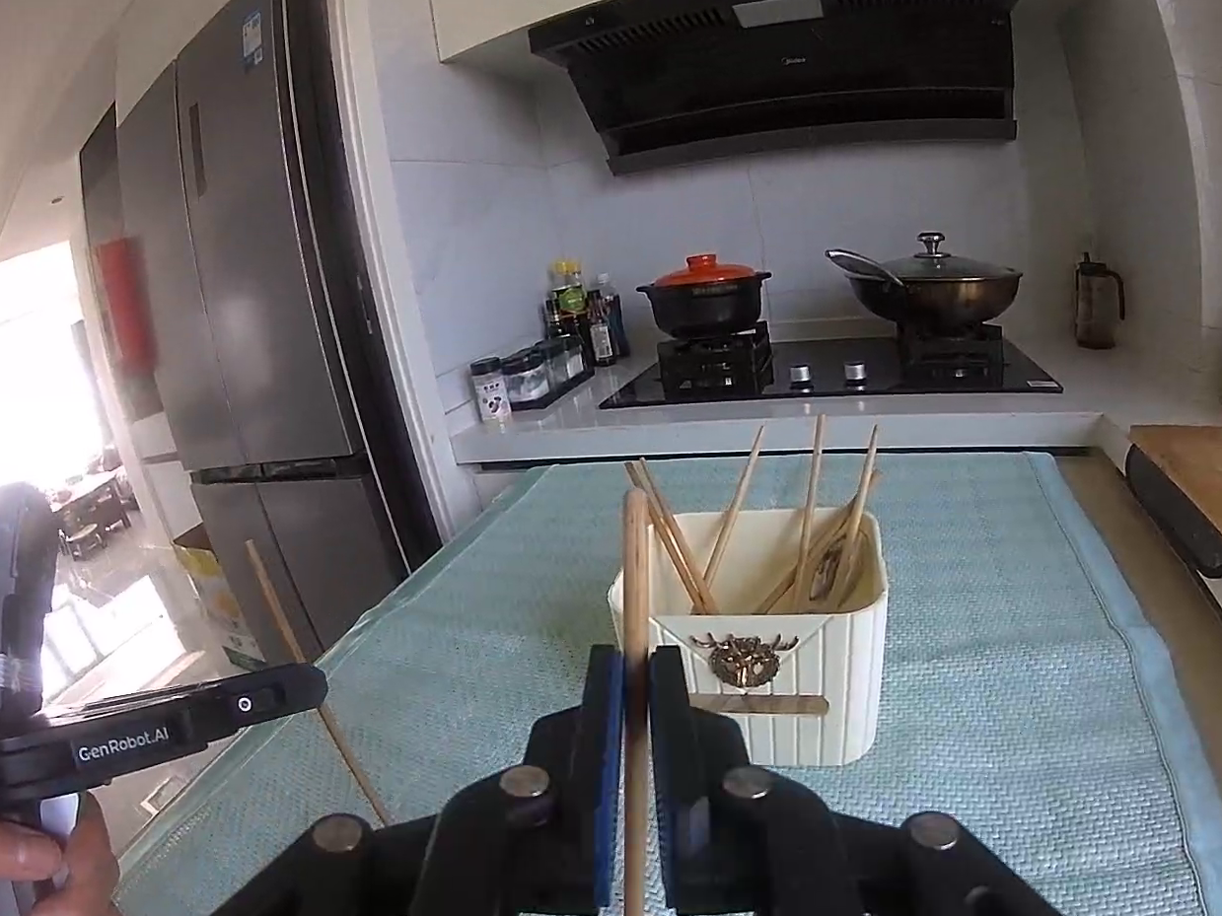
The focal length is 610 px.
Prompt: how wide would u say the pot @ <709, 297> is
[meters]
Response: roughly 0.207 meters

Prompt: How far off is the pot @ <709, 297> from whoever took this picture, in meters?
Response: roughly 1.023 meters

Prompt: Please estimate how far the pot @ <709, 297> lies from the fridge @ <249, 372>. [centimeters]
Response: roughly 96.7 centimeters

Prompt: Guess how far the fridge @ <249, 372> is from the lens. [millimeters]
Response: roughly 1099 millimeters

